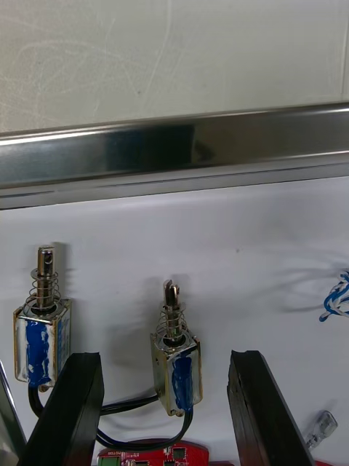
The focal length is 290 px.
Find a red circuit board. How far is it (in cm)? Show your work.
Location: (181, 453)
Edges: (99, 453), (208, 453)
Apparent size = 208 - 99 = 109 px
True size ~ 5.3 cm
Distance from the camera = focal length * true size / apparent size = 290 * 5.3 / 109 = 14.1 cm
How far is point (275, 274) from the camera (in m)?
0.11
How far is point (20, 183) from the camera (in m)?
0.07
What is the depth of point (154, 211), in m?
0.10
